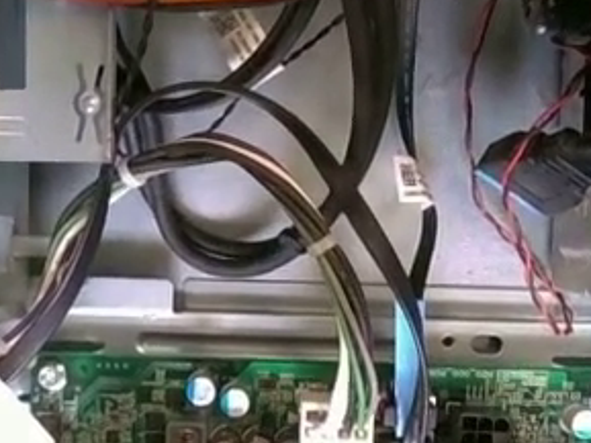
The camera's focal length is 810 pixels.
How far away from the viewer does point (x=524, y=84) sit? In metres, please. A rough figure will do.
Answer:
0.24
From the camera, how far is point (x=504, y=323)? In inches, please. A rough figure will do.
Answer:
9
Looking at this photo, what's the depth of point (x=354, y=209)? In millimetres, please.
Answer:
191
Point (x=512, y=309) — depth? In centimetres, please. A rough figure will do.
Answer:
24
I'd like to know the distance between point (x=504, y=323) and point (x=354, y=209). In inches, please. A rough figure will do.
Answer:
3
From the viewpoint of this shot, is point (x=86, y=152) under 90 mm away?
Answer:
Nope.
